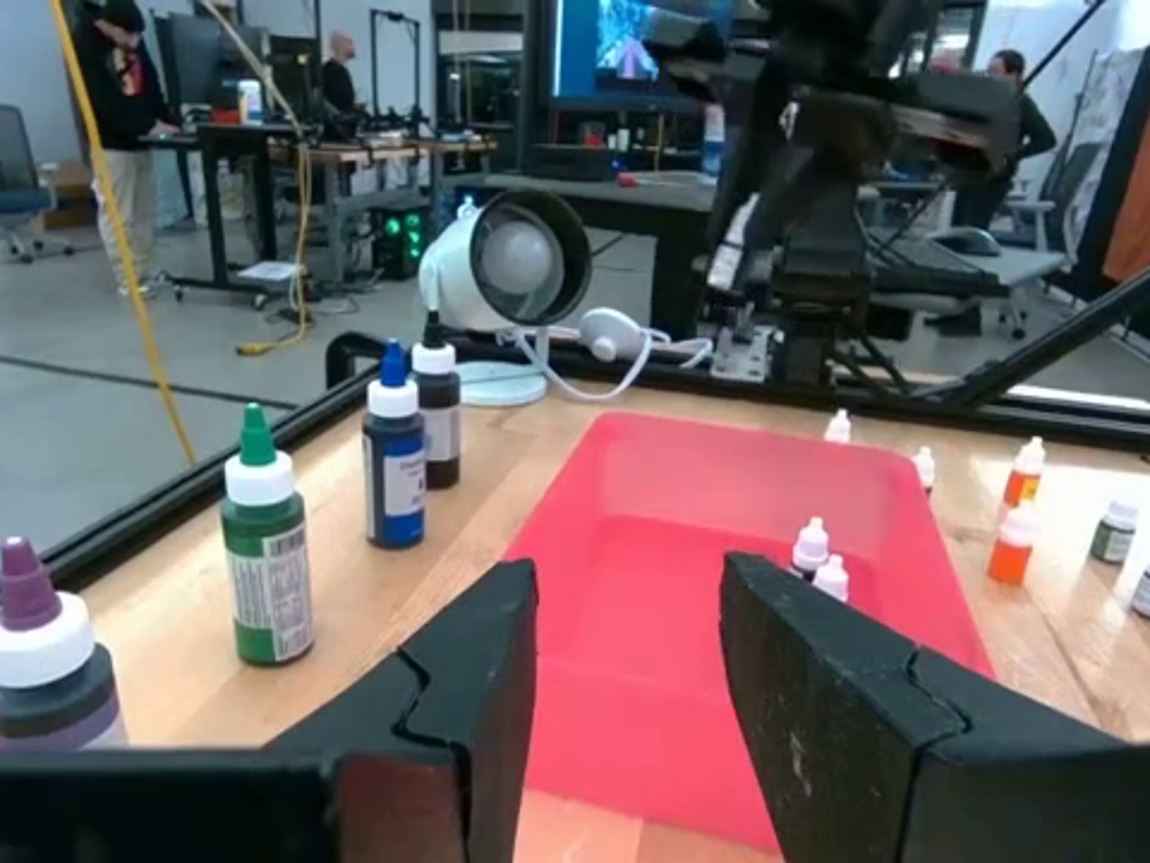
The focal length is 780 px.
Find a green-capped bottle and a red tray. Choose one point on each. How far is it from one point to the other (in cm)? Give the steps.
Green-capped bottle: pixel (264, 504), depth ≈ 31.9 cm
Red tray: pixel (674, 492), depth ≈ 47.0 cm
Gap in the image plane ≈ 19.3 cm
Depth gap = 47.0 - 31.9 = 15.1 cm
Total distance = √(gap in the image plane² + depth gap²) = √(19.3² + 15.1²) = 24.5 cm
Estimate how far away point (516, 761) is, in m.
0.08
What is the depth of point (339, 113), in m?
3.55
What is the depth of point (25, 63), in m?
4.19
